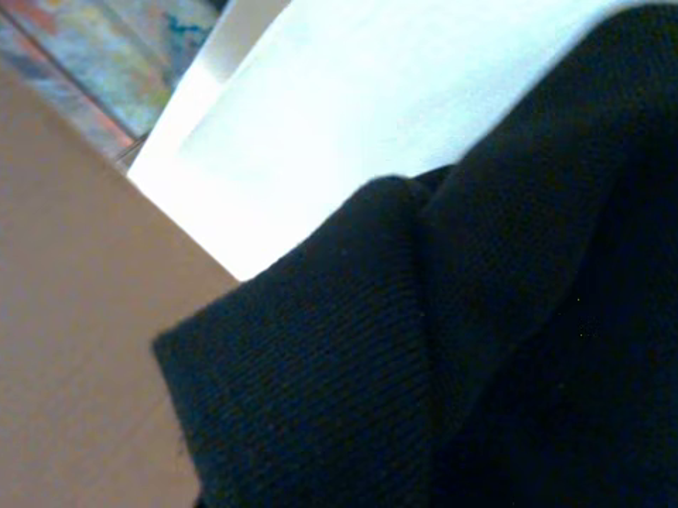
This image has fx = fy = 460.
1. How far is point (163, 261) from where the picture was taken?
The depth is 0.324 meters.
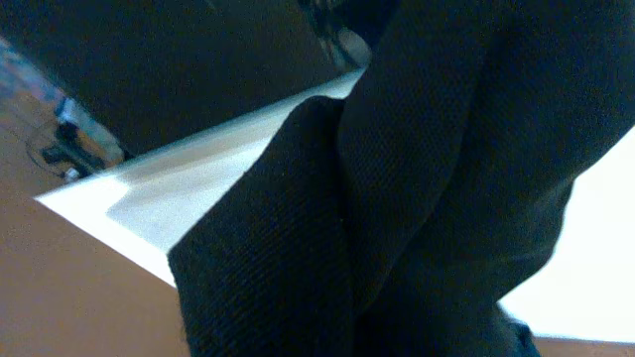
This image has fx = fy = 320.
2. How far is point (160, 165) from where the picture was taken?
The depth is 0.376 meters.
